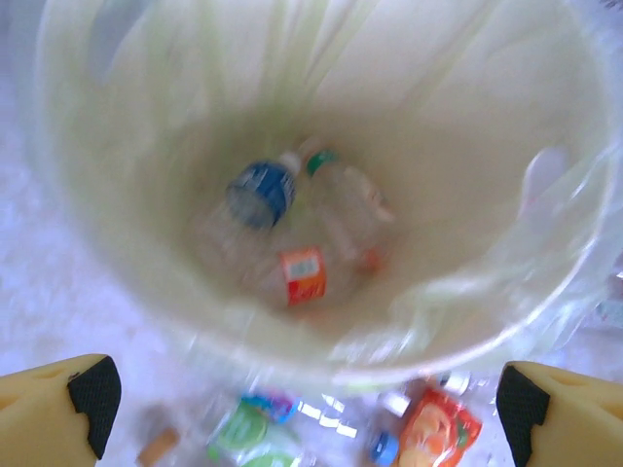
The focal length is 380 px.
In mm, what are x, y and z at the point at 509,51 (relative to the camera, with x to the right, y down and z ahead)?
(121, -110, 224)

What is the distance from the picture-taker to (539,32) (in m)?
0.205

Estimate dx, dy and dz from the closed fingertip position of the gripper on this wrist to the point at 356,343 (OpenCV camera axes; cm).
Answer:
(1.8, 0.5, 4.8)

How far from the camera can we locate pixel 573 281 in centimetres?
16.0

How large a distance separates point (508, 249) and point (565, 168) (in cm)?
5.7

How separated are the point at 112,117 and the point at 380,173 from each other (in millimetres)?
267

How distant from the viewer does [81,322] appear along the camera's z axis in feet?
1.313

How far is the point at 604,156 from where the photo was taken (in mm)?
179

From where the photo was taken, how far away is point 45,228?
41.5cm

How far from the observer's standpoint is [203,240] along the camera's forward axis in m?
0.401

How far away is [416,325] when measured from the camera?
0.146m

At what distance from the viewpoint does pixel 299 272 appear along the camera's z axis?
1.257 feet

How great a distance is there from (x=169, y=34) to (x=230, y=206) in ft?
0.641

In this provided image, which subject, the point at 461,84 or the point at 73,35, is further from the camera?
the point at 461,84

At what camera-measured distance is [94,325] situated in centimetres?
40.2

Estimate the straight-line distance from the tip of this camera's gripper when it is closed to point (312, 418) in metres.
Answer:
0.351

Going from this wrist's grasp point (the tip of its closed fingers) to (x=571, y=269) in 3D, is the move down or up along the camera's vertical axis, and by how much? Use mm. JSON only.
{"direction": "up", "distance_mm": 20}

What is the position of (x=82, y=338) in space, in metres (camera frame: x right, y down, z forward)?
(-0.233, 0.106, 0.397)

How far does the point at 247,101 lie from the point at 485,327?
0.927ft

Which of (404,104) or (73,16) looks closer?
(73,16)

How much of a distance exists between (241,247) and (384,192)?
160mm

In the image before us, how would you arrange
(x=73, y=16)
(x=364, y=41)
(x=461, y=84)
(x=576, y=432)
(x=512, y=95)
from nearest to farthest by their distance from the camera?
(x=576, y=432) < (x=73, y=16) < (x=512, y=95) < (x=461, y=84) < (x=364, y=41)

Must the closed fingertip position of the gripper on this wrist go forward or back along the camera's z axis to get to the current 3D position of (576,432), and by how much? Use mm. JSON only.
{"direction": "back", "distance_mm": 25}

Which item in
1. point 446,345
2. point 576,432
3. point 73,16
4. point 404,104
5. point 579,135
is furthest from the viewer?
point 404,104

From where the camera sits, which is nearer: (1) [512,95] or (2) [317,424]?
(1) [512,95]

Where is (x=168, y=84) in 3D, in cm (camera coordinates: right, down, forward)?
(-9.6, -10.8, 26.9)

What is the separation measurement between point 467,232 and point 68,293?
0.396 meters
